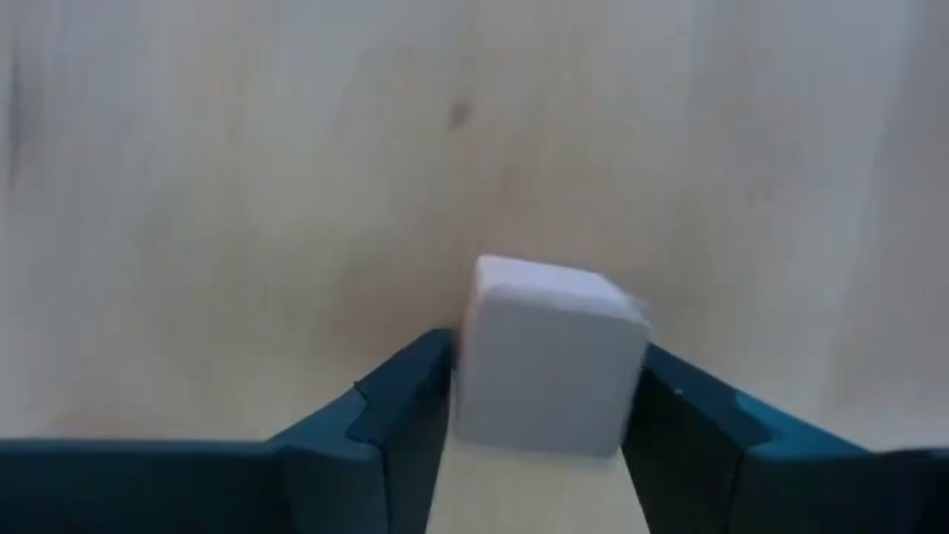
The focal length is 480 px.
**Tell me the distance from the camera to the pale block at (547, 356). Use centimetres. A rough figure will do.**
9 cm

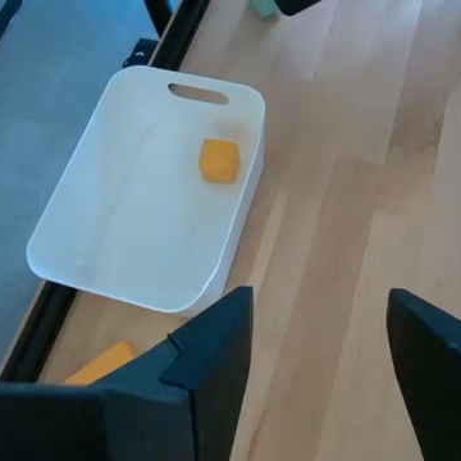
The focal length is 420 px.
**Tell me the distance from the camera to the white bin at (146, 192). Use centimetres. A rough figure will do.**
41 cm

